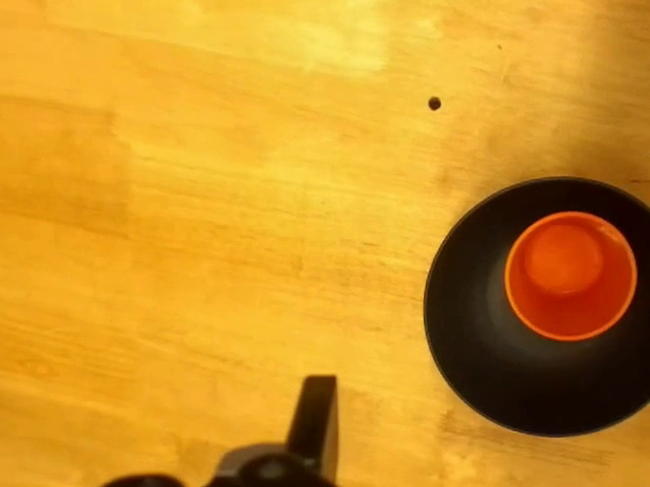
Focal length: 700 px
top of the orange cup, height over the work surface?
Its top is 4.9 centimeters up.

